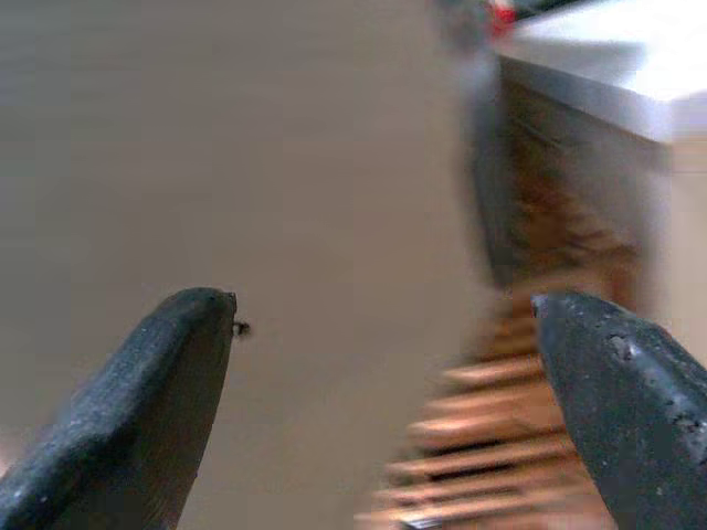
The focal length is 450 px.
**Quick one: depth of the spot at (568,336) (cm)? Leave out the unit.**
8.3

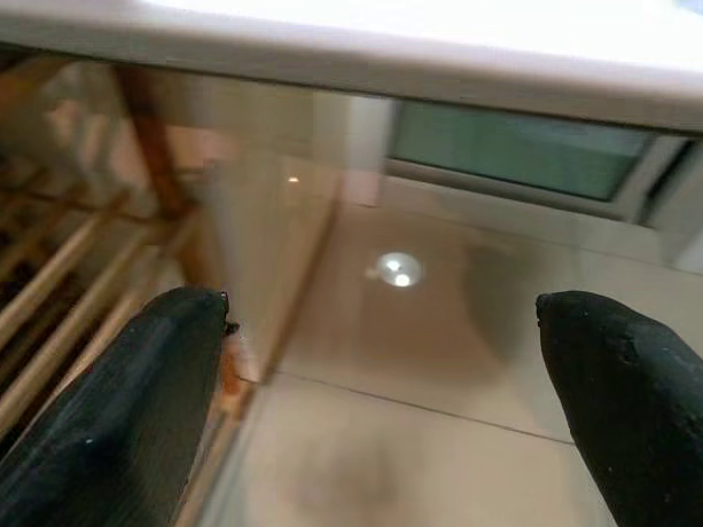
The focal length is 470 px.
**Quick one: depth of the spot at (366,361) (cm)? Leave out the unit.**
82.1

